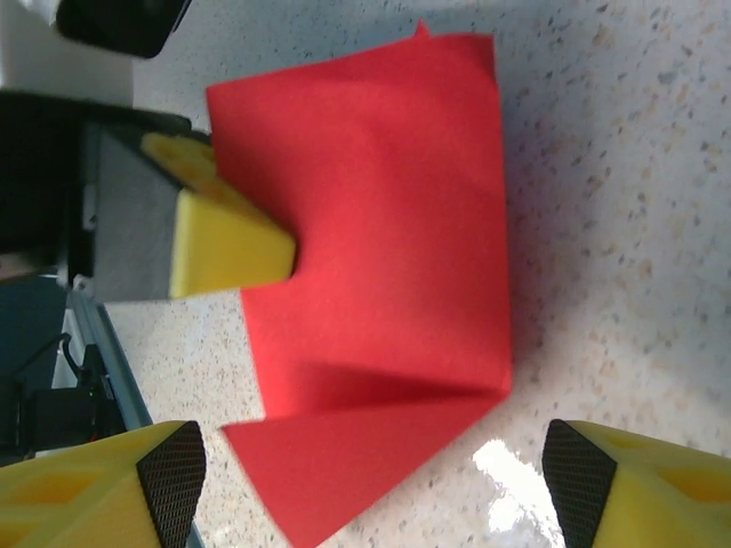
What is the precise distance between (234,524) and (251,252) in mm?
207

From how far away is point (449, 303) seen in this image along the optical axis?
13.2 cm

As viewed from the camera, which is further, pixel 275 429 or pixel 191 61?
pixel 191 61

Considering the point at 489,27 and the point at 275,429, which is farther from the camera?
the point at 489,27

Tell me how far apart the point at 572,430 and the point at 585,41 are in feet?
0.39

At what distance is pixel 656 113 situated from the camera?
0.12 m

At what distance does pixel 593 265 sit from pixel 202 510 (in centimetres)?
29.7

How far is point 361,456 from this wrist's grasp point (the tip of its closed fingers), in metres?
0.05

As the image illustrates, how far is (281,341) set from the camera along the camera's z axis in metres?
0.16

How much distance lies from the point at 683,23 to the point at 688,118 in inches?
1.04

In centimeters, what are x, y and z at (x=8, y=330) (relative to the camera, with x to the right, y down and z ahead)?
(-55.8, 8.1, 68.9)

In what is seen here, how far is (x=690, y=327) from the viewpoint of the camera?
4.40 inches

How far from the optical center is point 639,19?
4.98 inches

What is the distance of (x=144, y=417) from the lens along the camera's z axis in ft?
1.34

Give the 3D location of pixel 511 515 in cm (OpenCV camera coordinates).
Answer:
(4.6, 7.6, 14.2)

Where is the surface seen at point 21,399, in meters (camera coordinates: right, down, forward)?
(-0.340, 0.118, 0.434)

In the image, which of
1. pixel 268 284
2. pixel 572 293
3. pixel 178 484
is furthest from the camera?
pixel 268 284

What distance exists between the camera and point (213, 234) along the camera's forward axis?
5.30 inches

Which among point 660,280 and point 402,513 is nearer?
point 660,280

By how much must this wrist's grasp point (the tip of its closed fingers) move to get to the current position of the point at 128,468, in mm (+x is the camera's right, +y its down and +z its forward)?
(-39, -5, -24)

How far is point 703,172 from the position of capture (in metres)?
0.11

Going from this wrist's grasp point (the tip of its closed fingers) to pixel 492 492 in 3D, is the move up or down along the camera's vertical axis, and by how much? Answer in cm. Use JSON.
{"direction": "down", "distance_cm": 3.7}

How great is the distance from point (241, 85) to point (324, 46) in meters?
0.12

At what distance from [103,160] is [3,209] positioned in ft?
0.11

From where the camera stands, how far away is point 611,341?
0.410ft

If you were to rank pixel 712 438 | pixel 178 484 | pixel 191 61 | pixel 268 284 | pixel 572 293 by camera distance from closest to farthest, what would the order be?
1. pixel 178 484
2. pixel 712 438
3. pixel 572 293
4. pixel 268 284
5. pixel 191 61

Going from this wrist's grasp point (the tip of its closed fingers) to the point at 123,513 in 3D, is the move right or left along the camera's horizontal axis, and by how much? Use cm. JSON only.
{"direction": "left", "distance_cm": 3.8}
